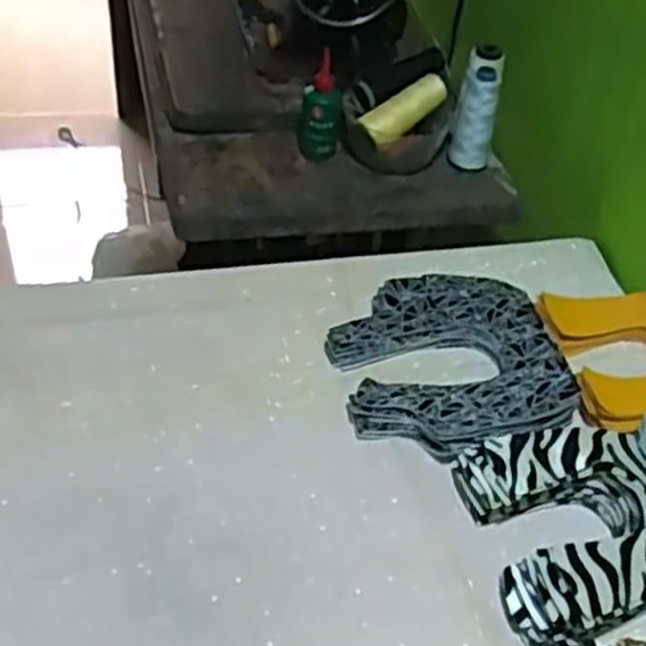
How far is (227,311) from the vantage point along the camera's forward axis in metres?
0.788

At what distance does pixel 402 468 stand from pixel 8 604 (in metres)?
0.297

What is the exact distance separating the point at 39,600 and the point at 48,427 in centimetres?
15.6

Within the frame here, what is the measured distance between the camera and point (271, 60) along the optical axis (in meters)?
1.094

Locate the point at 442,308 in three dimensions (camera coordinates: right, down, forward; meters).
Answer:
(0.106, -0.013, 0.779)

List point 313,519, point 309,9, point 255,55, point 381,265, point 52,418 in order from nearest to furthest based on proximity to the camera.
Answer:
point 313,519, point 52,418, point 381,265, point 309,9, point 255,55

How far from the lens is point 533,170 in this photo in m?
1.018

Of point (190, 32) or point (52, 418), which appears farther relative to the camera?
point (190, 32)

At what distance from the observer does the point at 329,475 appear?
67.1 centimetres

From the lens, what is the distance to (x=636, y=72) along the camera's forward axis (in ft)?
2.713

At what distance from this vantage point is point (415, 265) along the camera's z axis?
2.777 ft

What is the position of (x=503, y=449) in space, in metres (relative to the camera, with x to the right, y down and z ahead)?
(0.134, 0.094, 0.645)

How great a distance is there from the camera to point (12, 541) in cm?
60.6

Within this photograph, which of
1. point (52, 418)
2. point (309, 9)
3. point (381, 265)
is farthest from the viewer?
point (309, 9)

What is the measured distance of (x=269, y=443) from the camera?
690 mm

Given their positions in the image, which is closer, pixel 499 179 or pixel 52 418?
pixel 52 418

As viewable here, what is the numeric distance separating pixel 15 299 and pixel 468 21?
641 mm

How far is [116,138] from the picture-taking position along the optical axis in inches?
101.85

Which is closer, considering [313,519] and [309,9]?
[313,519]

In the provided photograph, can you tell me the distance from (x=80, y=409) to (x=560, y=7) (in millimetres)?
653

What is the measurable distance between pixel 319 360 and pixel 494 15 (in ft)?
1.767

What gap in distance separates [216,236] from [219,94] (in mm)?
233

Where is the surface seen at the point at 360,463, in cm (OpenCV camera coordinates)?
(2.9, 11.0, 68.5)
